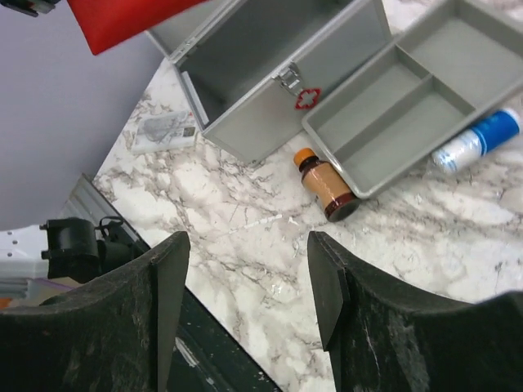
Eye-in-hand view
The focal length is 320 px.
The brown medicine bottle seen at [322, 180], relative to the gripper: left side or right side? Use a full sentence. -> In this image, the brown medicine bottle seen at [322, 180] sits on the gripper's right.
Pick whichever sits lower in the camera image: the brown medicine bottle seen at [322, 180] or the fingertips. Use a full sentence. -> In the camera image, the fingertips appear lower than the brown medicine bottle seen at [322, 180].
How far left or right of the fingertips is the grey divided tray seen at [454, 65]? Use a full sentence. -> For the fingers to line up with the grey divided tray seen at [454, 65], the hand should shift 23.8 cm right.
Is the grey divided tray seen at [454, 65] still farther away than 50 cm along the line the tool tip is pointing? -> no
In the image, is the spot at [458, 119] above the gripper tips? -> Yes.
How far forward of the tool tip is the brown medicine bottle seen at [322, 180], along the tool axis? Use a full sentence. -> Along the gripper's pointing direction, the brown medicine bottle seen at [322, 180] lies ahead of the fingertips by 17.5 cm.
